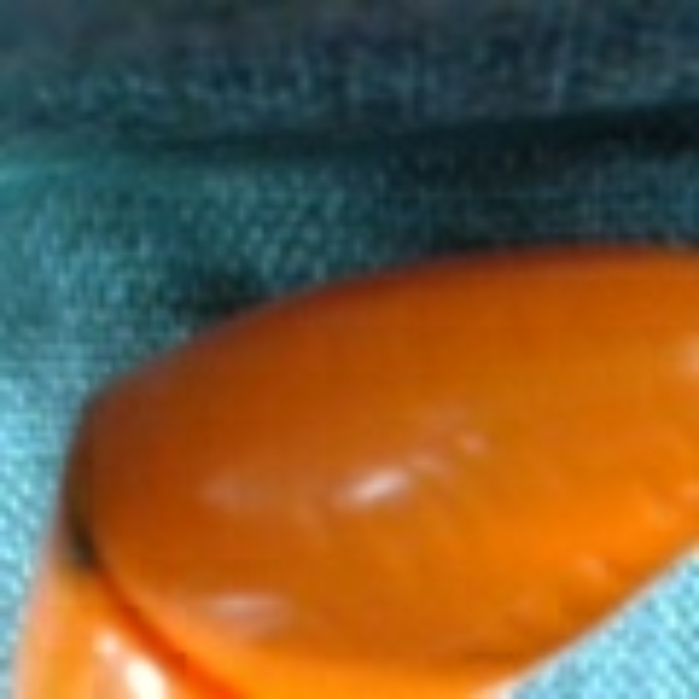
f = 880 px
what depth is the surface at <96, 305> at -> 8.8 cm
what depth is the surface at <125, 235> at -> 8.6 cm
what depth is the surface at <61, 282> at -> 8.7 cm
